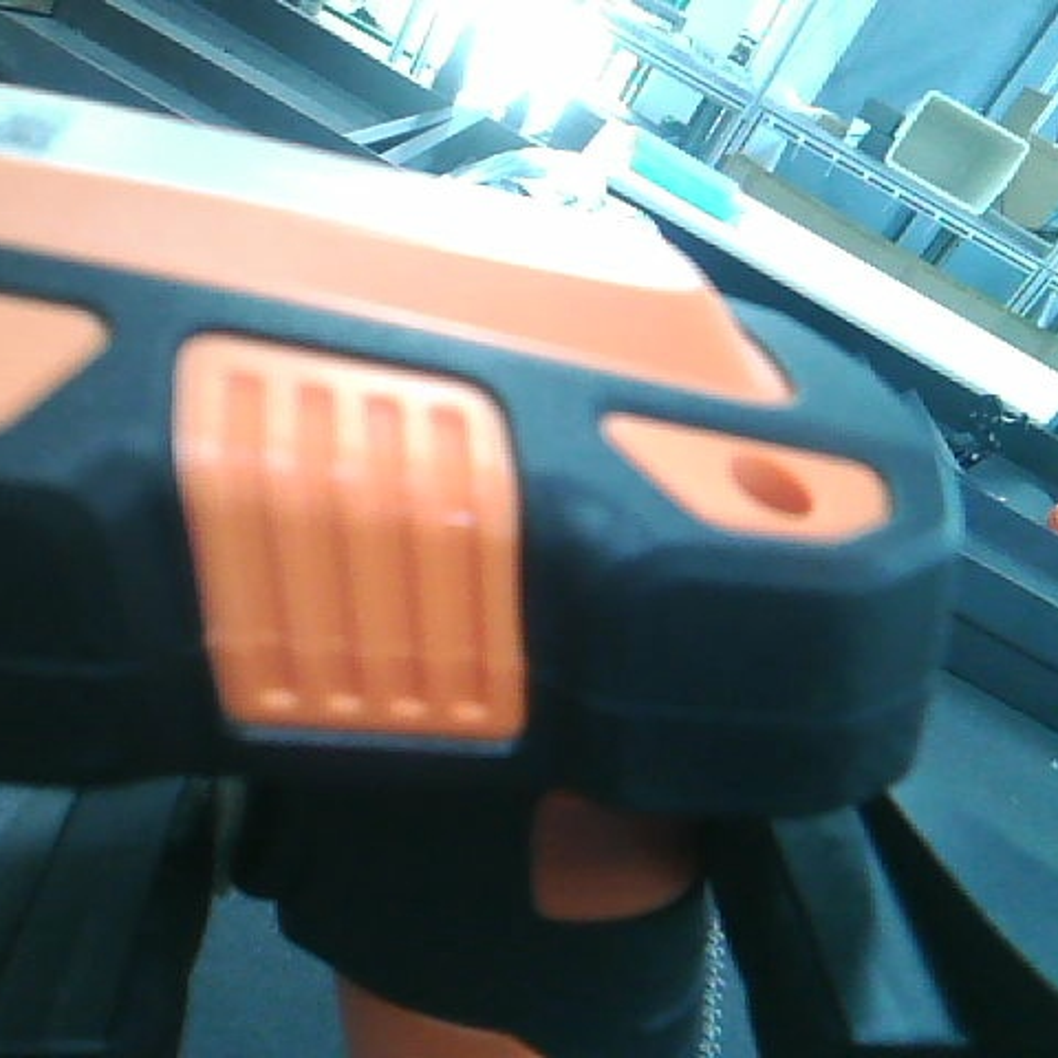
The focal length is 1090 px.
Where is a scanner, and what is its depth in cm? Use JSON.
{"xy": [351, 554], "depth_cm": 5.7}
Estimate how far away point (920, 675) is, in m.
0.062
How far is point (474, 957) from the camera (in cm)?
8.7
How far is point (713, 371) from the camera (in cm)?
6.8
